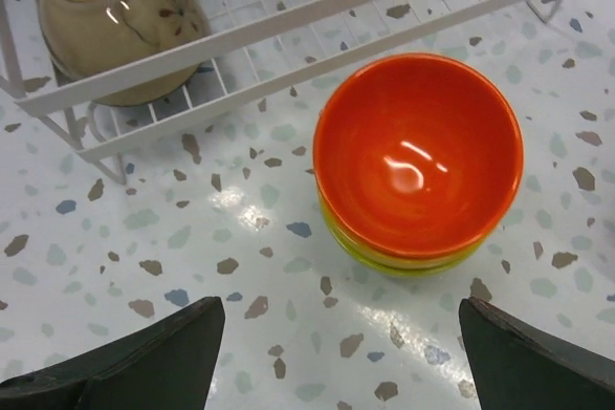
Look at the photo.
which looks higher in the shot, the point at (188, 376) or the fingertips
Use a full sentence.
In the shot, the fingertips appear higher than the point at (188, 376).
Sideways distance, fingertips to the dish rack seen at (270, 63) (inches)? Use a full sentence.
The left/right displacement of the dish rack seen at (270, 63) relative to the tool tip is 2.4in left.
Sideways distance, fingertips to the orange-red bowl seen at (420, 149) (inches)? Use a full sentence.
The left/right displacement of the orange-red bowl seen at (420, 149) relative to the tool tip is 1.9in right.
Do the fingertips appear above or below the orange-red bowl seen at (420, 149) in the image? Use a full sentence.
The fingertips appear below the orange-red bowl seen at (420, 149) in the image.
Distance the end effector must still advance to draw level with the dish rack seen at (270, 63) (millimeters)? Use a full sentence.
Moving straight along its axis, the tool tip reaches the level of the dish rack seen at (270, 63) after 275mm.
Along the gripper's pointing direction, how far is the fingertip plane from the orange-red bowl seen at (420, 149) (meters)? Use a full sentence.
The approach-axis offset between the TCP and the orange-red bowl seen at (420, 149) is 0.125m.
